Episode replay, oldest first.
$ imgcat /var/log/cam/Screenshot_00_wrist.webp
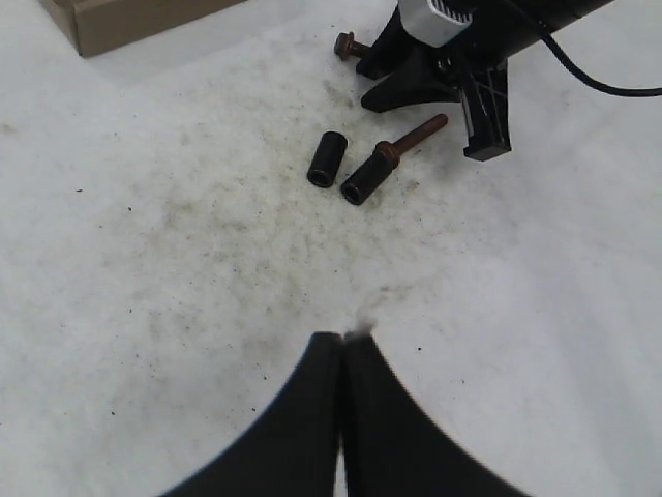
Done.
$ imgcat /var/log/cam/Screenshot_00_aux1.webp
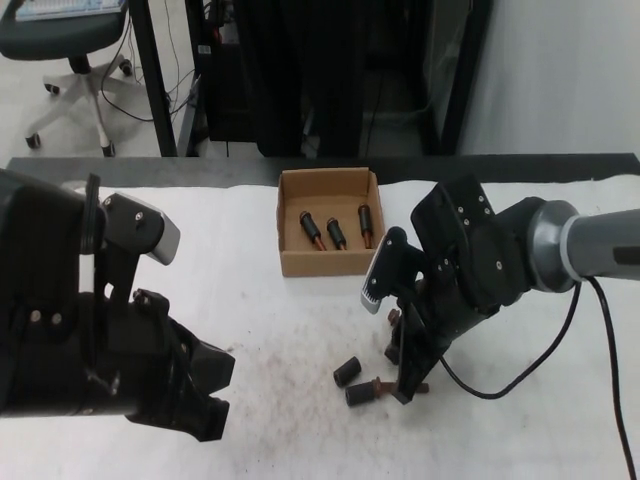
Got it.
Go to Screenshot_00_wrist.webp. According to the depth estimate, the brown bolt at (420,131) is 36 cm from the camera.
